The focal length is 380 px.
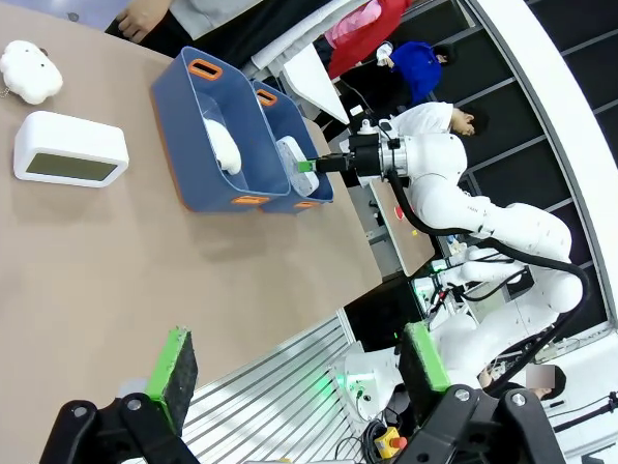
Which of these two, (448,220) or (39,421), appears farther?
(448,220)

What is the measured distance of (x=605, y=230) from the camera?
11.189ft

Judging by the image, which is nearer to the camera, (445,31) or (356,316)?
(356,316)

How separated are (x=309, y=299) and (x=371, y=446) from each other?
577 millimetres

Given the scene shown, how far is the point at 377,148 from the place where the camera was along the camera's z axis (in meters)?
0.729

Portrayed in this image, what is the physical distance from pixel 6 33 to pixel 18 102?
126 mm

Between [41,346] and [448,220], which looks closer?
[41,346]

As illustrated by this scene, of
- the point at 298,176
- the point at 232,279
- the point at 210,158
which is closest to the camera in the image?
the point at 210,158

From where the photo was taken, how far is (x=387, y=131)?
0.756 meters

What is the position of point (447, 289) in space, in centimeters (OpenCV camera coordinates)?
(87.8, 36.1, 224.8)

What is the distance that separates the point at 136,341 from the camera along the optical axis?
0.391 metres

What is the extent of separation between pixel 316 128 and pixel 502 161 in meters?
3.709

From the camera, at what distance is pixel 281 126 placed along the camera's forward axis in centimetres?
90.5

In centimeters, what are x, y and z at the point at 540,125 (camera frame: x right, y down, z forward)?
(279.4, -127.7, 379.7)

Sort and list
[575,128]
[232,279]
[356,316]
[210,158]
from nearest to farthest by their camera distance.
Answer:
[210,158]
[232,279]
[356,316]
[575,128]

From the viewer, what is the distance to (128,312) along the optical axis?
1.309 ft

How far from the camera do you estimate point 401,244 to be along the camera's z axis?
6.778ft

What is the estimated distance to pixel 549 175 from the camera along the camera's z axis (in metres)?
3.838

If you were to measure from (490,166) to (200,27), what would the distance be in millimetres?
4202

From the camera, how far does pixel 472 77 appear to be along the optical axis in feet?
13.468

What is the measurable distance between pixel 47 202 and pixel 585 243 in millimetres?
4940

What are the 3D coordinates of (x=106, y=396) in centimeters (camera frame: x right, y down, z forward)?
(-21.2, 17.2, 32.7)

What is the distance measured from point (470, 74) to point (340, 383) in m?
4.371
